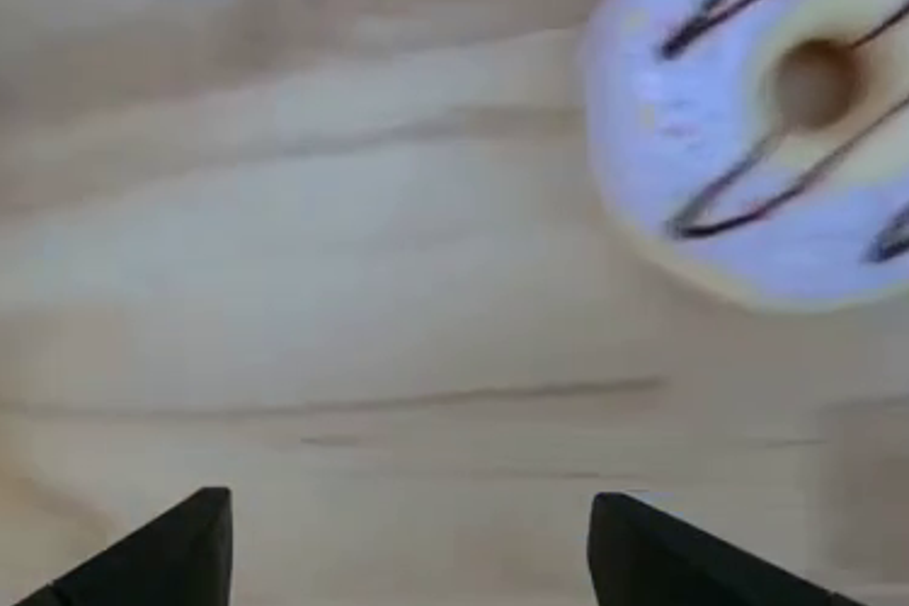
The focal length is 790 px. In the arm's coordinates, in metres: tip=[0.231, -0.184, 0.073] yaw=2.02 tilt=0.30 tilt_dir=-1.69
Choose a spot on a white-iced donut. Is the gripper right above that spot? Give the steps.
White-iced donut: at (825, 115)
Where the gripper would land: (475, 397)
Offset right in the image ≈ 0.063 m
Offset up in the image ≈ 0.062 m
Image right, in the arm's axes = (cos(yaw), sin(yaw)) = (cos(2.02), sin(2.02)) = (-0.434, 0.901)
Image up, in the arm's axes = (-sin(yaw), cos(yaw)) = (-0.901, -0.434)
Move = offset right * image right + offset up * image up = 0.063 * (-0.434, 0.901) + 0.062 * (-0.901, -0.434) = (-0.083, 0.030) m
New position = tip + move = (0.231, -0.184) + (-0.083, 0.030) = (0.148, -0.154) m
Length of the move = sqrt((-0.083)^2 + 0.030^2) = 0.088 m
Lined up (within 0.02 m)? 0.088 >= 0.02, so no
